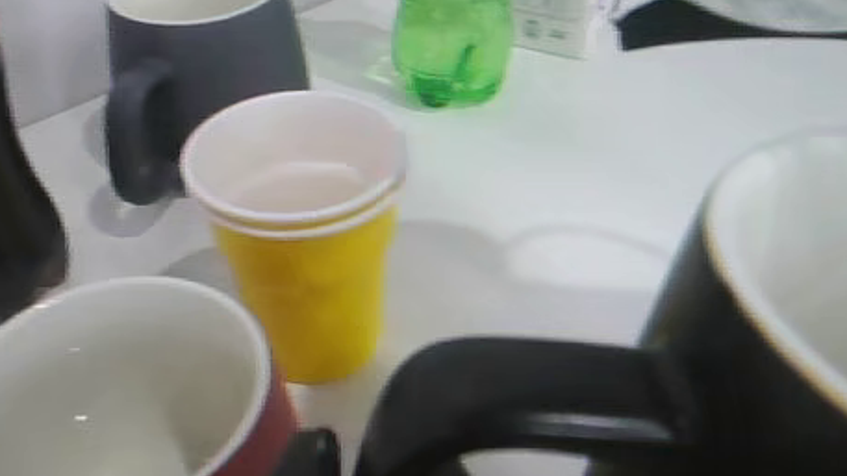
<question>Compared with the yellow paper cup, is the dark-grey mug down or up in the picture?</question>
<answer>up</answer>
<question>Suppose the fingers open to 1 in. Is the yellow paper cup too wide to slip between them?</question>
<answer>yes</answer>
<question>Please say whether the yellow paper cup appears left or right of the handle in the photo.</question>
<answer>left</answer>
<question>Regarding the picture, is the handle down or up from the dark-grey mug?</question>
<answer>down</answer>
